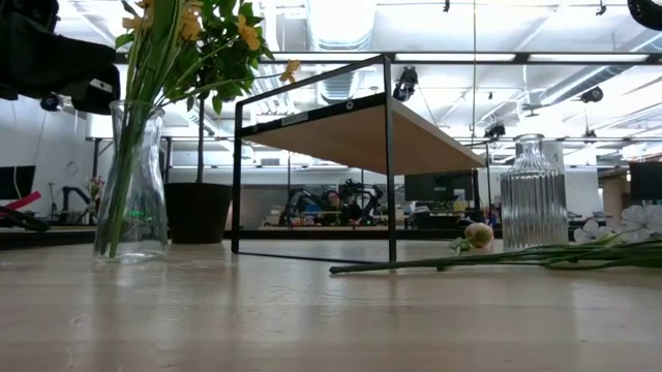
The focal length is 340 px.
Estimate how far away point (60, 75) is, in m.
0.318
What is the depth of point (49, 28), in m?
0.360
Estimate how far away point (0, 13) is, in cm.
31.7
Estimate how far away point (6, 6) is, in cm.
32.0
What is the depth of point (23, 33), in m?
0.304
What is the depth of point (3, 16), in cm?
32.0
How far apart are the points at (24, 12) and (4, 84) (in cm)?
7.9
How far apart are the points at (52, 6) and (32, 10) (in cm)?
2.1
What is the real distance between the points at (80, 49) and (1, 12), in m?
0.084
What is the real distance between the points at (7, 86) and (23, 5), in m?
0.083
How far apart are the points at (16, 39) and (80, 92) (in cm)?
7.0
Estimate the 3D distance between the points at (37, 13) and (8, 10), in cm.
2.6
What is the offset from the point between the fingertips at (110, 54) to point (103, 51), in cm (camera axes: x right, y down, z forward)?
-0.3, -0.1, -0.4
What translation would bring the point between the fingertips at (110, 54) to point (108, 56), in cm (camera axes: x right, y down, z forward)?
0.1, 0.4, -0.4
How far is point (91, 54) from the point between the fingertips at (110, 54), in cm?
1.5
